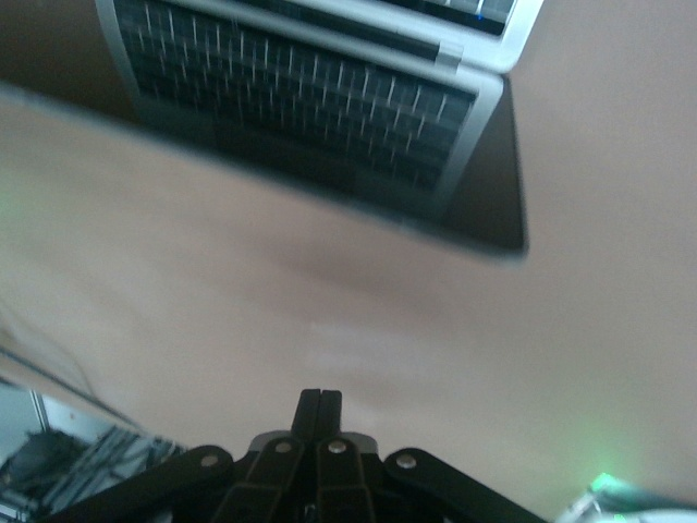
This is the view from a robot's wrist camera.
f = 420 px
Taking depth into account, the point at x=328, y=409 and the screen located at x=327, y=131 are 9.9 centimeters apart.
Seen from the camera, of the point at x=156, y=95 and the point at x=162, y=141 the further one is the point at x=156, y=95.
Measured in 3D, the distance from the point at x=104, y=137 to the point at x=13, y=357 is 41.6 centimeters.
The photo places the screen located at x=327, y=131 at a depth of 15.6 centimeters.
The distance from the camera to the point at x=31, y=388 is 61.4 centimeters.
A string stretched from the point at x=162, y=141 to the point at x=31, y=388 would measure 67.0 centimeters.
The distance between the lens and the point at x=13, y=357 is 58.2 centimeters.
In the real scene, the point at x=125, y=339 and the point at x=156, y=95 are separated by 42.1 centimeters, point to point.
